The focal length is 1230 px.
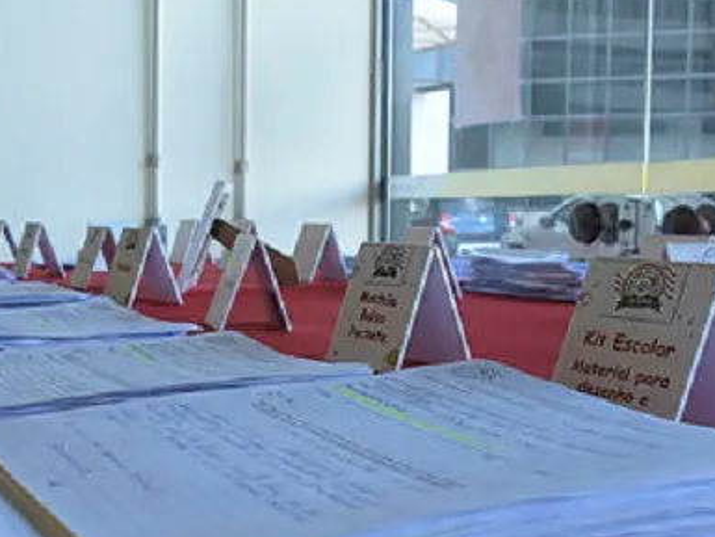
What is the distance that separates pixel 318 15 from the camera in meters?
4.36

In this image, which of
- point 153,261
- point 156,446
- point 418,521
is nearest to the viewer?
point 418,521

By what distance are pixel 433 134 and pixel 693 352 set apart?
12.4 ft

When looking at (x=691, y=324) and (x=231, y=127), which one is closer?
(x=691, y=324)

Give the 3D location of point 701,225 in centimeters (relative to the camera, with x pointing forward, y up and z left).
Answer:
(205, 7, -55)

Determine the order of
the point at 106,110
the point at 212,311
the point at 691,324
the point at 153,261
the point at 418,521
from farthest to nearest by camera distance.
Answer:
the point at 106,110 > the point at 153,261 > the point at 212,311 > the point at 691,324 > the point at 418,521

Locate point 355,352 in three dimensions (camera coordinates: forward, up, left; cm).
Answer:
(109, -7, 0)

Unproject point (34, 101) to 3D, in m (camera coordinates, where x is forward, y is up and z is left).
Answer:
(3.82, 0.53, 1.02)

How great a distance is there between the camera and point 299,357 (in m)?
1.11

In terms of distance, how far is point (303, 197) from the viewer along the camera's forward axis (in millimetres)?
4350

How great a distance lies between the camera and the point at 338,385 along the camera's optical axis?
81 cm

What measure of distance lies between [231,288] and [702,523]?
37.7 inches

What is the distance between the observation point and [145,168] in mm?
4024

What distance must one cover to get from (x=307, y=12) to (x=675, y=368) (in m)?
3.70

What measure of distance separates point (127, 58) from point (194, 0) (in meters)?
0.31

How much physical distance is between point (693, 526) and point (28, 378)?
21.2 inches

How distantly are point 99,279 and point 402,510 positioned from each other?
212 cm

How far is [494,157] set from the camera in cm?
421

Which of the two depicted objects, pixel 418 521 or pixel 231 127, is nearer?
pixel 418 521

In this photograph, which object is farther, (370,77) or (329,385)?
(370,77)

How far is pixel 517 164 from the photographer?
13.4 ft

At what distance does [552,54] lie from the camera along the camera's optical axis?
4.00 m

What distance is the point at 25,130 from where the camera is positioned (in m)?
3.80
